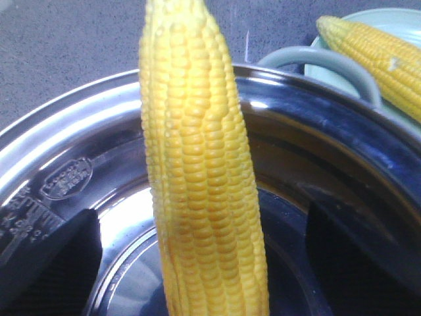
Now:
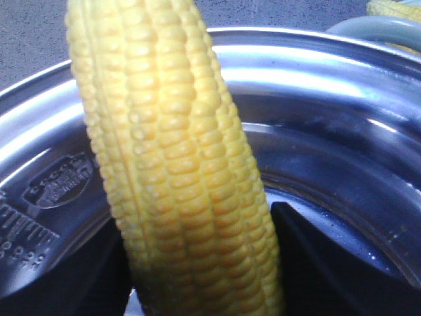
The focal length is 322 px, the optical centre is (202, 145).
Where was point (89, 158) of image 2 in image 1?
[88, 162]
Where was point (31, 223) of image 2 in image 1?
[46, 211]
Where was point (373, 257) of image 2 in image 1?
hidden
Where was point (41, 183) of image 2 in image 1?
[54, 180]
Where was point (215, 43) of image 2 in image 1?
hidden
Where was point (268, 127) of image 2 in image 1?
hidden
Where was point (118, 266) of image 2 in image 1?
on the gripper
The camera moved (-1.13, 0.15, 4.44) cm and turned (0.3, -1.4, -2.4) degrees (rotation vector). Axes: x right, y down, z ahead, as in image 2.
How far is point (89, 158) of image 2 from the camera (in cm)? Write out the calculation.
Match in image 1: (88, 162)
Lens distortion: small
Without the rotation = (88, 162) rotated by (-0.3, 1.4, 2.4) degrees = (96, 159)
Parallax in x = 96 - 89 = 7 px, too small to triangulate
Depth by eye ≈ 12.8 cm
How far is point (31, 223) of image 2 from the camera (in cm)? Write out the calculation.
Match in image 1: (46, 211)
Lens distortion: small
Without the rotation = (46, 211) rotated by (-0.3, 1.4, 2.4) degrees = (53, 206)
Parallax in x = 53 - 31 = 22 px
Pixels from centre = 53 - 202 = -149 px
Depth = (focal length * move right - pixels from centre * move ahead) / parallax = (322 * (-1.13) - (-149) * 4.44) / 22 = (-363.86 - (-661.56)) / 22 = 297.7 / 22 = 13.5 cm
